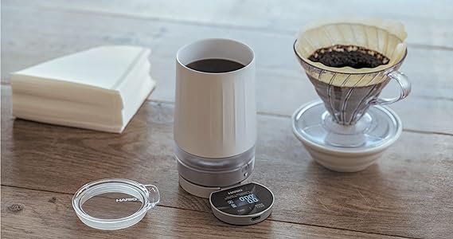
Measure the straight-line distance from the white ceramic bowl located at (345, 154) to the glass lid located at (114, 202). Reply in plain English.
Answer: Straight-line distance, the white ceramic bowl located at (345, 154) to the glass lid located at (114, 202): 9.2 in.
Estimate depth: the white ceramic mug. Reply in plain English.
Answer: The depth of the white ceramic mug is 41.8 in.
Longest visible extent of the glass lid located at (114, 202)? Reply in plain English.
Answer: Measured along its longest side, the glass lid located at (114, 202) is about 3.3 in.
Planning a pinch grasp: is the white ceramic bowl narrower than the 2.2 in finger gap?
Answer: No.
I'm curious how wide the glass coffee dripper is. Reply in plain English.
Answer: The glass coffee dripper is roughly 4.9 in across.
